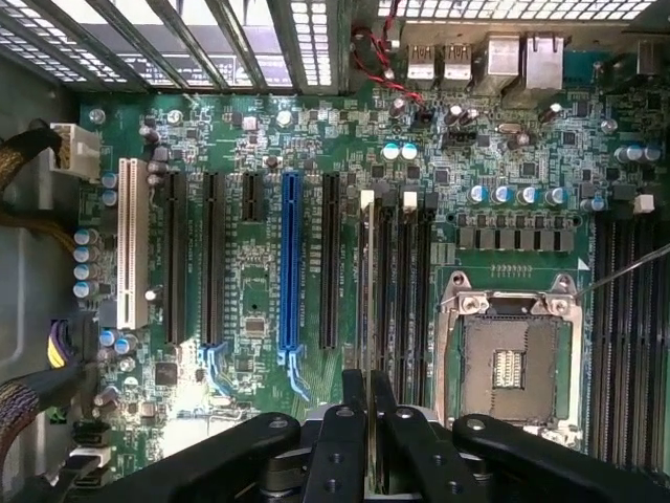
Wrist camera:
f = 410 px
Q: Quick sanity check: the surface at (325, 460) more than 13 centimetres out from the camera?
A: no
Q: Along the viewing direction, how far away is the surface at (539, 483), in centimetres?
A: 8.5 centimetres
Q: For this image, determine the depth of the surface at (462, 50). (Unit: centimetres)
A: 19.8 centimetres
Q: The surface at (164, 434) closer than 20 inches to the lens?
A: yes
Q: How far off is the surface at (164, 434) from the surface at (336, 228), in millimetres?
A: 140 millimetres
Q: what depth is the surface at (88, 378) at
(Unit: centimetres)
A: 20.9 centimetres
